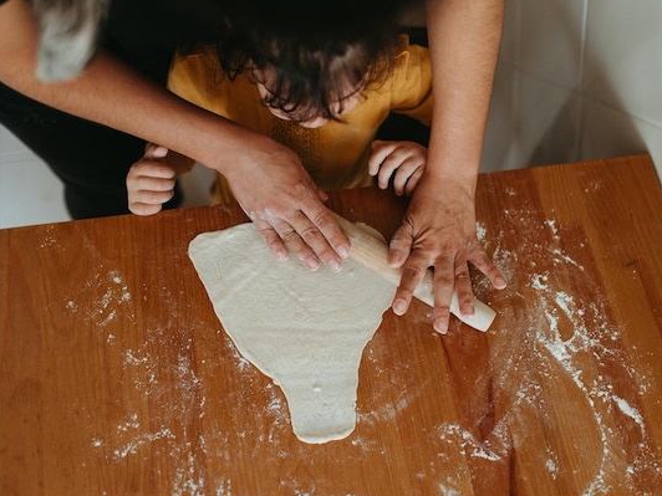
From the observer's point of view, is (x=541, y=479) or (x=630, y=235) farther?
(x=630, y=235)

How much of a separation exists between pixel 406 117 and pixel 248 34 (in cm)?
56

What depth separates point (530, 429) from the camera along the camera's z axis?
2.61 feet

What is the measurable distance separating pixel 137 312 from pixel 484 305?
42 centimetres

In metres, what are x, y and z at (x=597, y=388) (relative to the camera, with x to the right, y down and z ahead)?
(0.30, 0.16, 0.81)

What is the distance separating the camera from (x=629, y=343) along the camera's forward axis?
2.76 feet

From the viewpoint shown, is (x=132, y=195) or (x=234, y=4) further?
(x=132, y=195)

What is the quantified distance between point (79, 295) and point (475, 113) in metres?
0.55

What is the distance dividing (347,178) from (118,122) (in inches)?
15.8

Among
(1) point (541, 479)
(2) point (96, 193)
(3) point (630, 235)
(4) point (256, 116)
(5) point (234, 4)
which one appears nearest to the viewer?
(5) point (234, 4)

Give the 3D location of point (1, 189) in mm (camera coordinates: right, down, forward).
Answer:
(-806, -143, 1746)

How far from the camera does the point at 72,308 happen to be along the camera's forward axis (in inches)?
34.0

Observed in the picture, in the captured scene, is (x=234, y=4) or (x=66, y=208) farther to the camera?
(x=66, y=208)

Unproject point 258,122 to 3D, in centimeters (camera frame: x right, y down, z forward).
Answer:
(-11, -19, 109)

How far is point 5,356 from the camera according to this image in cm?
84

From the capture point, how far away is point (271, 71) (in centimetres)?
74

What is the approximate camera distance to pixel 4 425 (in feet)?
2.62

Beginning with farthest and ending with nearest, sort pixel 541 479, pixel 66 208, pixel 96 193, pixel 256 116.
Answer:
pixel 66 208, pixel 96 193, pixel 256 116, pixel 541 479

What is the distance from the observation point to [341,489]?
0.76 m

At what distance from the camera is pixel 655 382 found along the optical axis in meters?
0.82

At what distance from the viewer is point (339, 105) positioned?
0.82 meters

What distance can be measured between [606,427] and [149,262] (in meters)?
0.57

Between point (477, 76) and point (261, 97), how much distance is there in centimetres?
29
